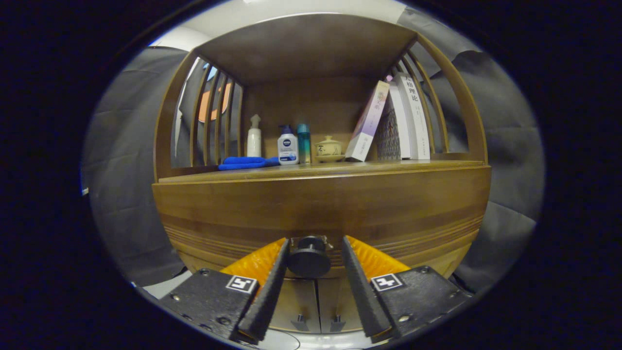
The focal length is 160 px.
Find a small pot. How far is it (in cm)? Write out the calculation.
Position in the image: (327, 147)
Endpoints: (315, 146), (341, 144)
Apparent span = sqrt((341 - 315)^2 + (146 - 144)^2) = 26 px
True span ≈ 7.0 cm
Depth = focal length * true span / apparent span = 160 * 7.0 / 26 = 43.1 cm
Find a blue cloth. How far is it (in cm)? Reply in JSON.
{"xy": [234, 163], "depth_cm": 35.7}
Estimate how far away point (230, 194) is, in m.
0.14
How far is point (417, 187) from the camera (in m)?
0.13
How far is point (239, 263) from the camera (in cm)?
8.9
